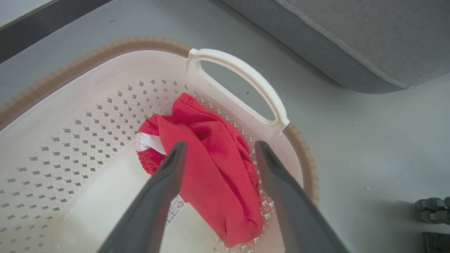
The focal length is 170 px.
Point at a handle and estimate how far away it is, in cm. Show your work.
Pixel: (216, 56)
Opposite edges: (190, 50), (286, 114)
Size in pixels = sqrt((286 - 190)^2 + (114 - 50)^2) = 115 px
True size: about 10.9 cm
Distance = focal length * true size / size in pixels = 170 * 10.9 / 115 = 16.1 cm
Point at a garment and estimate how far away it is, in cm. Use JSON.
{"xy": [219, 185], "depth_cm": 13.1}
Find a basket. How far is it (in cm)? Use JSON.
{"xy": [74, 175], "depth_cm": 20.0}
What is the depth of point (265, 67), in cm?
38.9
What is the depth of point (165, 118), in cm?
19.0
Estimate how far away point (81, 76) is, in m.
0.14
